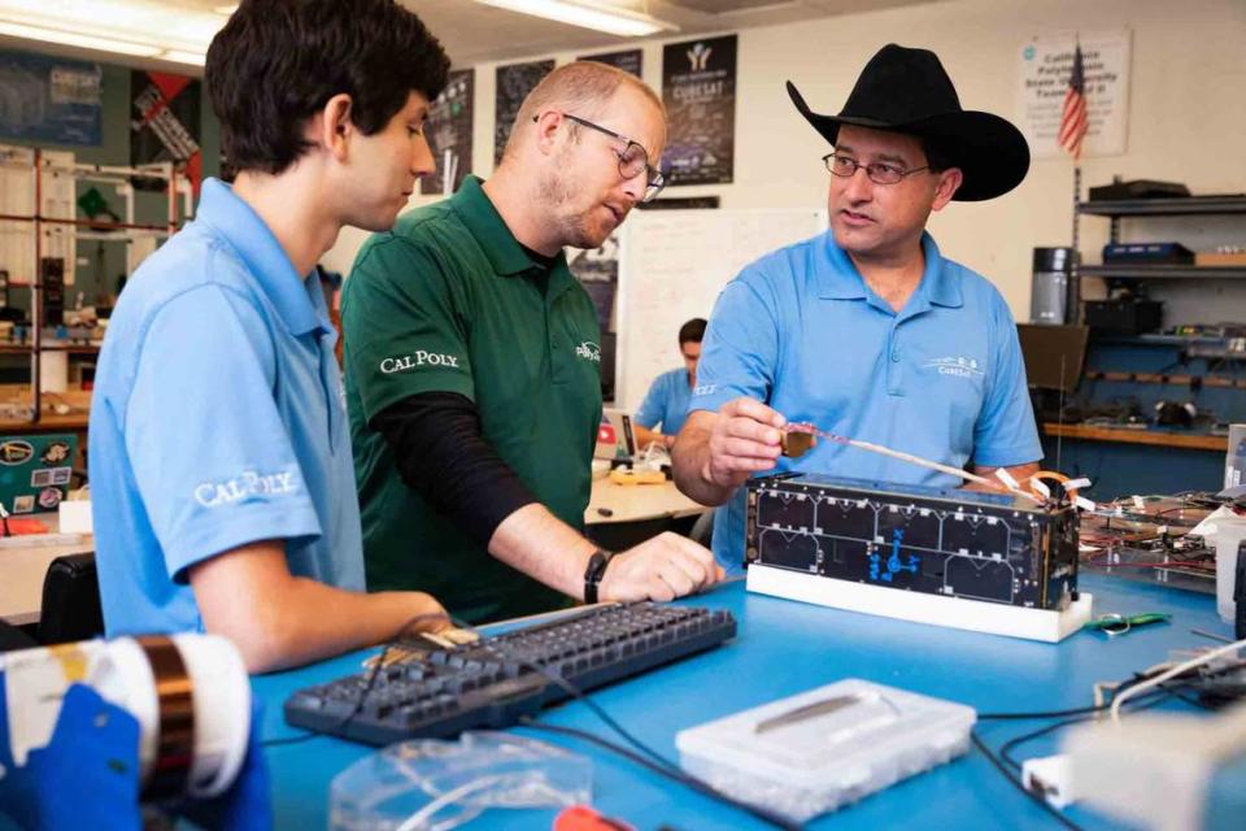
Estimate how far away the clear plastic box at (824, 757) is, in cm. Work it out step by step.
Endpoints: (710, 786), (965, 706)
Actual span ≈ 21.8 cm
Span in the image = √((965 - 710)² + (786 - 706)²) = 267 px
Focal length ≈ 1260 px
Depth = focal length · actual span / span in the image = 1260 · 21.8 / 267 = 102.9 cm
